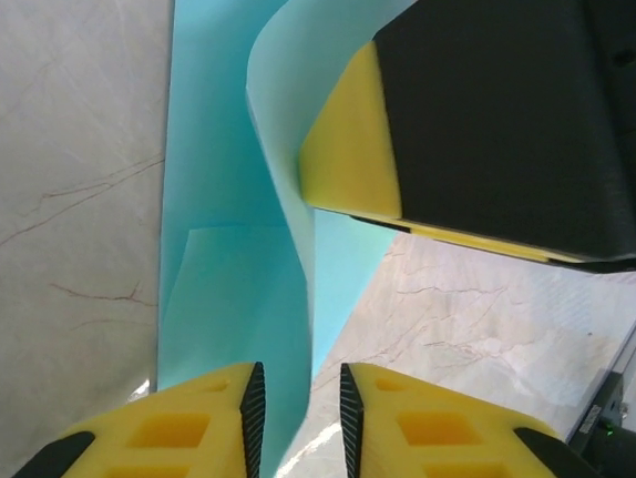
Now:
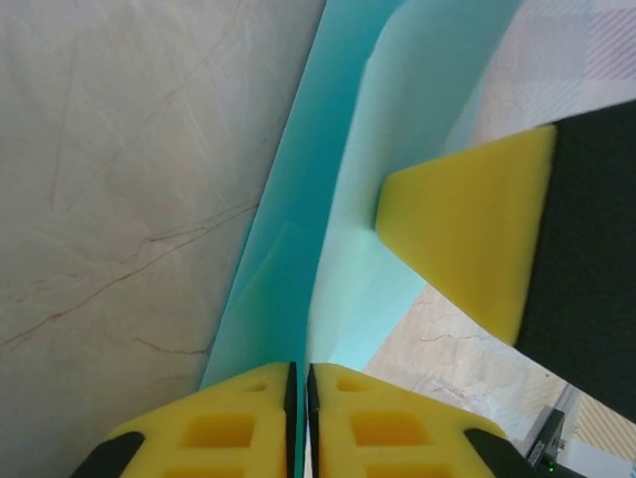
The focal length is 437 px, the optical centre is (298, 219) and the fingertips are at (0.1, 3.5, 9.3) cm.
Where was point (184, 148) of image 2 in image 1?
[70, 112]
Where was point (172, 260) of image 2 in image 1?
[76, 213]
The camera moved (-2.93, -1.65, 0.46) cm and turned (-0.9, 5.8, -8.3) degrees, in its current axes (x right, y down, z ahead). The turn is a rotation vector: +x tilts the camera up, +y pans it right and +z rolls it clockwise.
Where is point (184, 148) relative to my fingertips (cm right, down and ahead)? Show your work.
Match in image 1: (70, 112)
Lens distortion: small
Corrected for the turn = (70, 112) rotated by (0.9, -5.8, 8.3) degrees = (29, 61)
Disparity in x = 29 - 184 = -155 px
Pixels from centre = 29 - 298 = -269 px
Depth = (focal length · move right - pixels from centre · move ahead) / disparity = (437 · (-2.93) - (-269) · 0.46) / (-155) = (-1280.41 - (-123.74)) / (-155) = -1156.67 / (-155) = 7.5 cm
Right of the camera = (x - centre x) · depth / focal length = (184 - 298) · 7.5 / 437 = -2.0 cm
Down from the camera = (y - centre y) · depth / focal length = (148 - 219) · 7.5 / 437 = -1.2 cm
From the fingertips = (right, down, depth) - fingertips = (-2.0, -1.2, 7.5) - (0.1, 3.5, 9.3) = (-2.1, -4.7, -1.8) cm
Would closing now pinch that exact spot? no
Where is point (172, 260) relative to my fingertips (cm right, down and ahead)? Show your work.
Match in image 1: (76, 213)
Lens distortion: small
Corrected for the turn = (76, 213) rotated by (0.9, -5.8, 8.3) degrees = (21, 168)
Disparity in x = 21 - 172 = -151 px
Pixels from centre = 21 - 298 = -277 px
Depth = (focal length · move right - pixels from centre · move ahead) / disparity = (437 · (-2.93) - (-277) · 0.46) / (-151) = (-1280.41 - (-127.42)) / (-151) = -1152.99 / (-151) = 7.6 cm
Right of the camera = (x - centre x) · depth / focal length = (172 - 298) · 7.6 / 437 = -2.2 cm
Down from the camera = (y - centre y) · depth / focal length = (260 - 219) · 7.6 / 437 = 0.7 cm
From the fingertips = (right, down, depth) - fingertips = (-2.2, 0.7, 7.6) - (0.1, 3.5, 9.3) = (-2.3, -2.8, -1.7) cm
Would closing now pinch that exact spot? no
